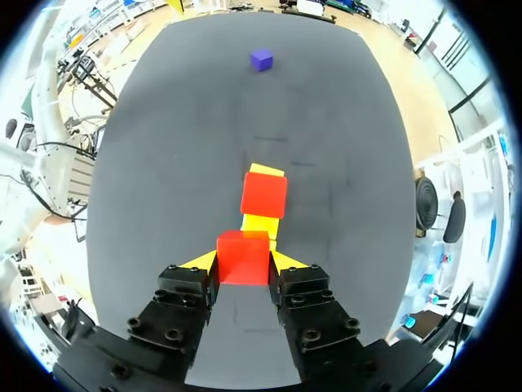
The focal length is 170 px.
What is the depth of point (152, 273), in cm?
22.4
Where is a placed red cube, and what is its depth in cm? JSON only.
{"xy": [264, 194], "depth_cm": 11.8}
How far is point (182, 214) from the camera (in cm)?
23.7
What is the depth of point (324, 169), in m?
0.238
